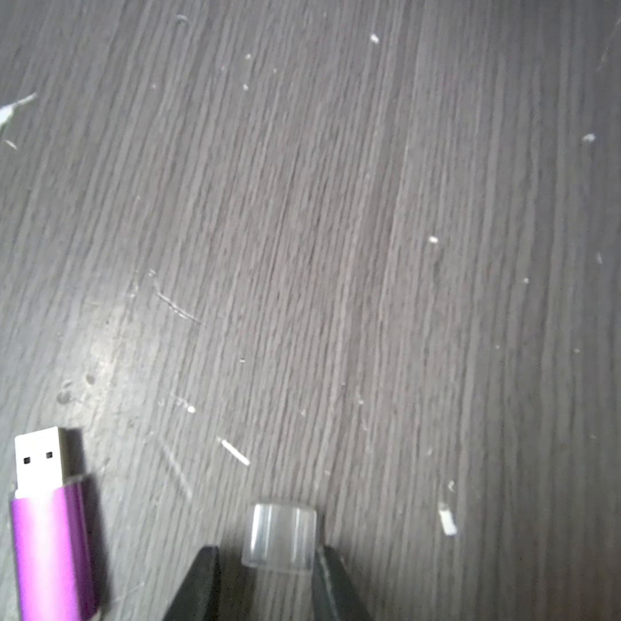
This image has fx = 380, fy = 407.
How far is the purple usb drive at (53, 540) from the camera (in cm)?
9.0
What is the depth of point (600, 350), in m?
0.106
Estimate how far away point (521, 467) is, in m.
0.101
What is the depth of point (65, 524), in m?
0.097
